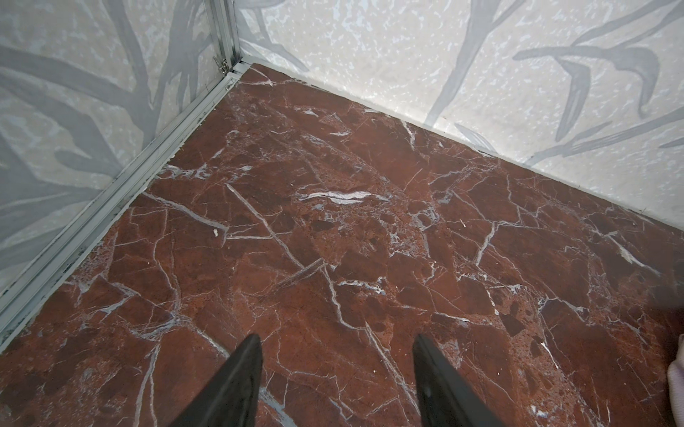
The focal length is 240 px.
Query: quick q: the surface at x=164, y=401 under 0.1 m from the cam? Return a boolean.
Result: False
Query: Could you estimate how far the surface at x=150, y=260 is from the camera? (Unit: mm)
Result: ~246 mm
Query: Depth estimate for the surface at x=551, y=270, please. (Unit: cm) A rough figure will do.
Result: ~34 cm
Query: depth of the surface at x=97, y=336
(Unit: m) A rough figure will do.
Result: ~0.21 m
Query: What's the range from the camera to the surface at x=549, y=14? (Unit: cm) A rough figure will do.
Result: ~30 cm
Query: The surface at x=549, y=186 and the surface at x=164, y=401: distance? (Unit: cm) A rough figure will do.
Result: ~58 cm
